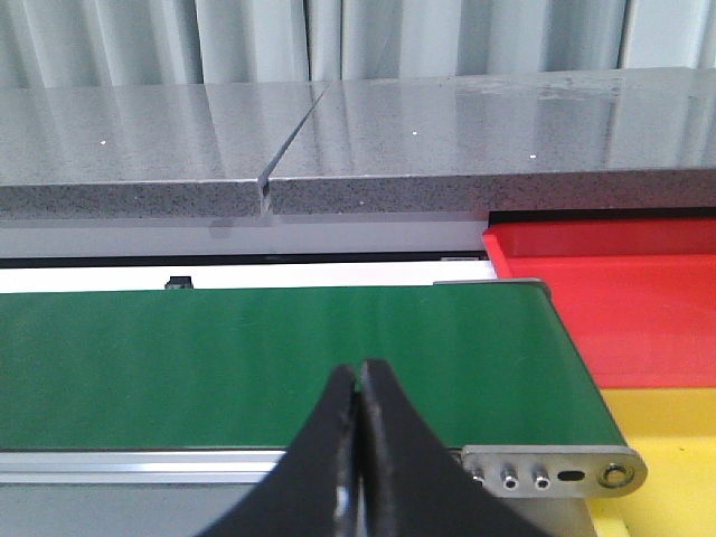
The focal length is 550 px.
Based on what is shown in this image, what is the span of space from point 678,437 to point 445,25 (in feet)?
3.010

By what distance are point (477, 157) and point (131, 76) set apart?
872 mm

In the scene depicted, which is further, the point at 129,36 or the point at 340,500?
the point at 129,36

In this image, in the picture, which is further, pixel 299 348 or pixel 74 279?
pixel 74 279

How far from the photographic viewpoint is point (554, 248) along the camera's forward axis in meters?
0.548

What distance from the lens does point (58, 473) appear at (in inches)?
10.39

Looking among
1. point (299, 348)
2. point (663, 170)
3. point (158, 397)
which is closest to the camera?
point (158, 397)

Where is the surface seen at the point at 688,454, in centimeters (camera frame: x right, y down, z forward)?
(19.5, 11.6, 32.5)

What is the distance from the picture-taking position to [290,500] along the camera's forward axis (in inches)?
2.70

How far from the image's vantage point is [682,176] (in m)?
0.499

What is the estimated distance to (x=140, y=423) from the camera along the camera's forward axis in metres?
0.275

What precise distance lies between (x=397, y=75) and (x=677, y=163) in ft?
2.330

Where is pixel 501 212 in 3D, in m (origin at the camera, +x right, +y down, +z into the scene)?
(0.143, -0.043, 0.537)

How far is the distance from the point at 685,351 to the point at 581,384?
184mm

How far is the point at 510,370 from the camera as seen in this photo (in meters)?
0.298

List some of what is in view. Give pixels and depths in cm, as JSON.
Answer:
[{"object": "red tray", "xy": [603, 292], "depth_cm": 49.4}, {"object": "yellow tray", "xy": [671, 424], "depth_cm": 33.5}]

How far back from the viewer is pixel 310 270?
0.559 m

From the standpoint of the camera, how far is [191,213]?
54.2 centimetres
